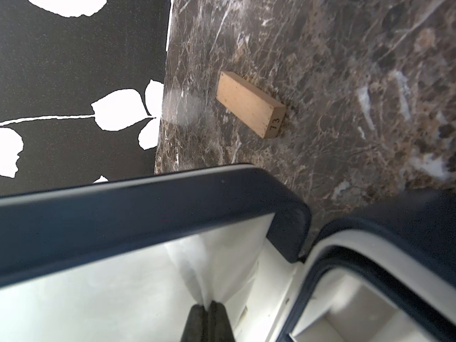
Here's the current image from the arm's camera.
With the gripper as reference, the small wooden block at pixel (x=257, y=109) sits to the right.
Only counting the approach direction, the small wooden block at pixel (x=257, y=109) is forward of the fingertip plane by 12.3 centimeters.
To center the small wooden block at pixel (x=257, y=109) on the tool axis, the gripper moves 4.0 centimeters to the right and 5.1 centimeters up.
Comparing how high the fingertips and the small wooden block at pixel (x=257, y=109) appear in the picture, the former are lower.
